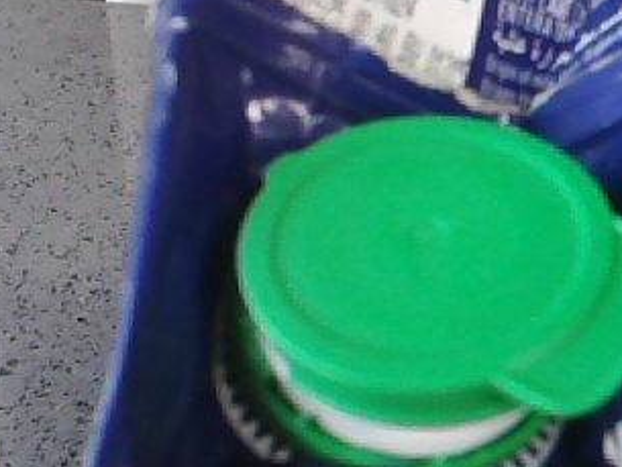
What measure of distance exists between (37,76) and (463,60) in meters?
0.397

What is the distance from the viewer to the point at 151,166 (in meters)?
0.079

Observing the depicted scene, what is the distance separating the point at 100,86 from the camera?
0.455 m

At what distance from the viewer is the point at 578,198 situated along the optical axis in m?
0.078

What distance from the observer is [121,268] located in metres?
0.366

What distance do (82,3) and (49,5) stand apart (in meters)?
0.015

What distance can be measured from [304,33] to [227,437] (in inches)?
1.38

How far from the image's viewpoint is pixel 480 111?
0.093m

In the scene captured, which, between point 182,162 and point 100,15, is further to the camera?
point 100,15

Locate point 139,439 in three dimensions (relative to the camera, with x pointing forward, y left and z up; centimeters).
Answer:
(7.7, 1.2, -1.5)

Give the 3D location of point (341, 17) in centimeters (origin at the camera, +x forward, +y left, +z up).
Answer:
(9.0, -0.3, 2.0)

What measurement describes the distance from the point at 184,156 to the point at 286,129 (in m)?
0.011

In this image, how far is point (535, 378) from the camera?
7.2 cm

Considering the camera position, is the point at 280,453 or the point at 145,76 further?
the point at 145,76

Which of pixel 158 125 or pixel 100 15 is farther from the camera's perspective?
pixel 100 15

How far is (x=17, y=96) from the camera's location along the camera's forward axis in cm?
44.8

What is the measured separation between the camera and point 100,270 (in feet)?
1.197

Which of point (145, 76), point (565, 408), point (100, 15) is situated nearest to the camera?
point (565, 408)

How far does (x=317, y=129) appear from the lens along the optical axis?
0.295ft

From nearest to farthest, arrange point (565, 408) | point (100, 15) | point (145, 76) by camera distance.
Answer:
point (565, 408)
point (145, 76)
point (100, 15)

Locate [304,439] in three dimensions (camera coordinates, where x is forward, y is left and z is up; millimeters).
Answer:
(82, 0, -16)

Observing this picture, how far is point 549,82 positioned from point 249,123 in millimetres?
29

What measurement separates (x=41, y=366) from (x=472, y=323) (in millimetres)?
277
